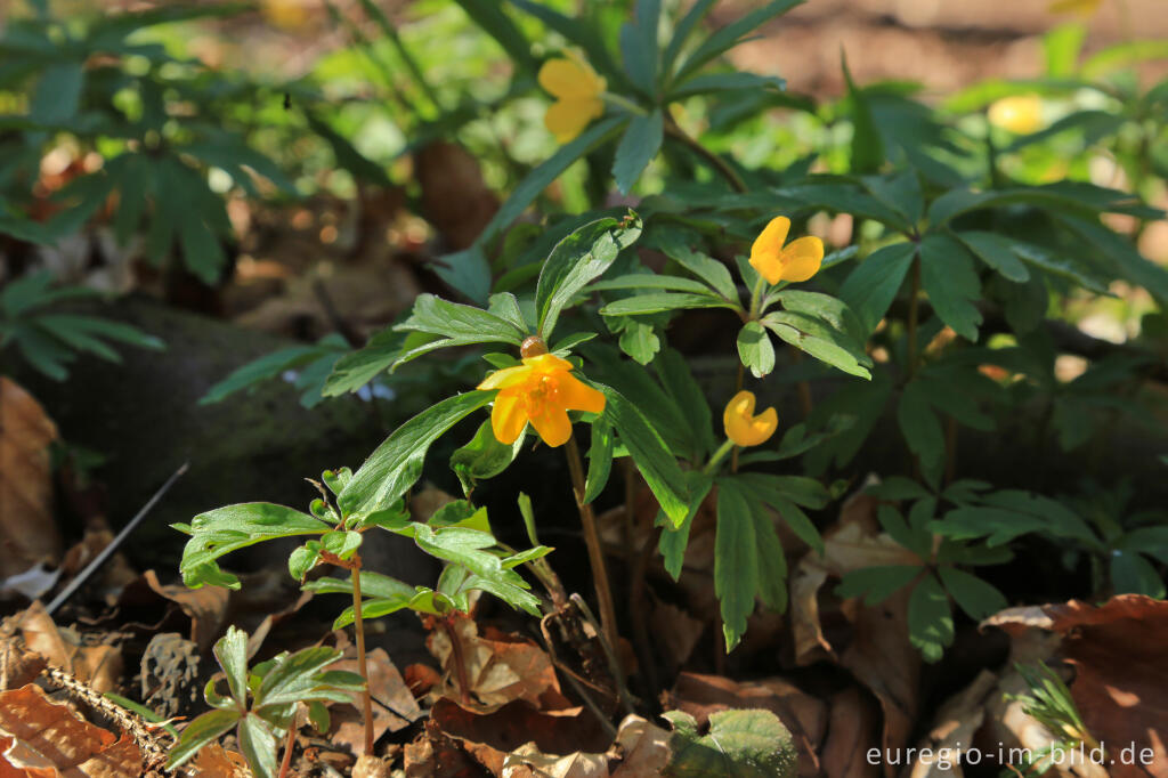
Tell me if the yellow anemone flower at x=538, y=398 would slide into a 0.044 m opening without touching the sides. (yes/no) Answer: yes
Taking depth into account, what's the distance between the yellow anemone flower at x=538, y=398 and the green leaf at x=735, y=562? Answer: About 0.060 m.
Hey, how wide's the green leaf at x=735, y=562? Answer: It measures about 0.009 m.
